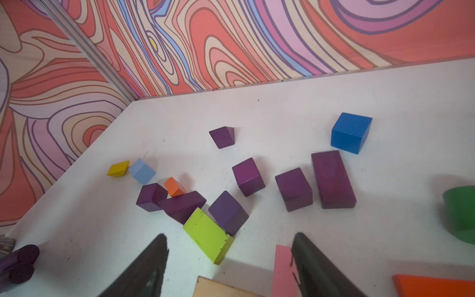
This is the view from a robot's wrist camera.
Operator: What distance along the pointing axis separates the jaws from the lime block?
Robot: 69 mm
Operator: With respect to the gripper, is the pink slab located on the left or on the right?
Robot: right
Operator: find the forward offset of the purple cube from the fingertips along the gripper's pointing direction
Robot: 75 mm
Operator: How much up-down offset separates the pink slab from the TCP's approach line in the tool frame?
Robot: 58 mm down
